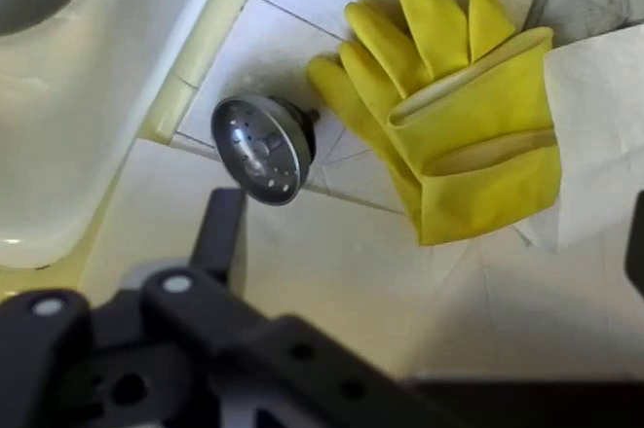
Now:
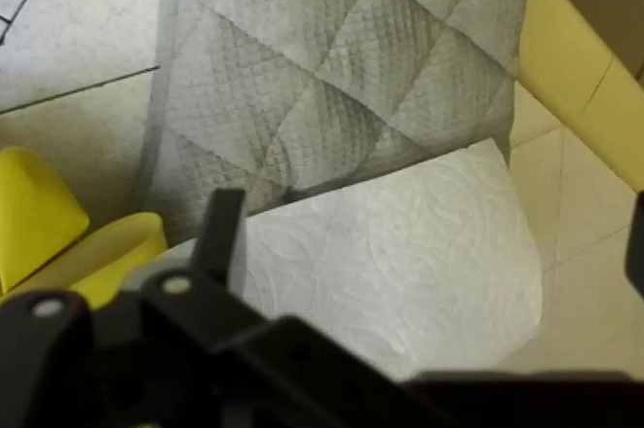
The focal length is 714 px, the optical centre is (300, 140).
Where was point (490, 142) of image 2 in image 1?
out of view
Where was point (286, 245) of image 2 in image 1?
[623, 54]
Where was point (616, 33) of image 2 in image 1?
out of view
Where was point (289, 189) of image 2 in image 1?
[627, 19]
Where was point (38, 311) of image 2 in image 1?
on the gripper
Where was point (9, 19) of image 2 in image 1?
out of view
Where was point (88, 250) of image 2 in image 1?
[512, 45]
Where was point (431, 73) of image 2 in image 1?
out of view
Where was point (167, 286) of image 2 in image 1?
on the gripper
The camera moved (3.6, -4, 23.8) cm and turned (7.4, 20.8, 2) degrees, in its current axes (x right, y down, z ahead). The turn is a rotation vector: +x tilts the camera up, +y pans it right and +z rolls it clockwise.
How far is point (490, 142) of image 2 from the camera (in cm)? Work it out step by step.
Same point in image 1: out of view, so can't triangulate
Depth by eye ≈ 32.8 cm
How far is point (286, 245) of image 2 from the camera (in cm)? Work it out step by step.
Same point in image 1: (623, 54)
Lens distortion: small
Corrected for the turn = (623, 54) rotated by (-7.4, -20.8, -2) degrees = (341, 145)
Parallax in y = 145 - 245 = -100 px
Pixels from centre = 145 - 140 = 5 px
Depth = (focal length · move down - pixels from centre · move ahead) / parallax = (714 · (-4) - 5 · 23.8) / (-100) = (-2856 - 119) / (-100) = -2975 / (-100) = 29.8 cm
